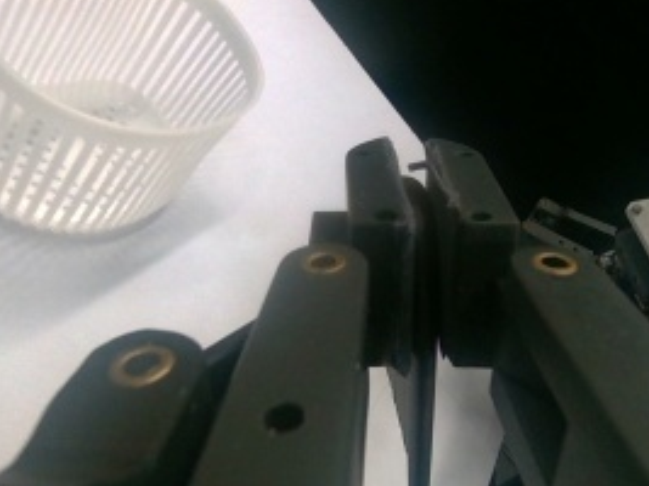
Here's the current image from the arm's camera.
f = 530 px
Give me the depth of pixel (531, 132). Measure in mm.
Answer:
Estimated at 1142 mm.
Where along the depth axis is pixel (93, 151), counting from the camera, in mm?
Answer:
218 mm or so.
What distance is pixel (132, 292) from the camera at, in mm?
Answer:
Roughly 282 mm.
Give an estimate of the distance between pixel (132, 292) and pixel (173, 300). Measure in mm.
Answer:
It comes to 22 mm.
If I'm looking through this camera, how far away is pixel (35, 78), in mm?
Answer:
Estimated at 291 mm.
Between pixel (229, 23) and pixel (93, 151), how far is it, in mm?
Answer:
Estimated: 123 mm.
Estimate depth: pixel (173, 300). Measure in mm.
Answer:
Roughly 295 mm.
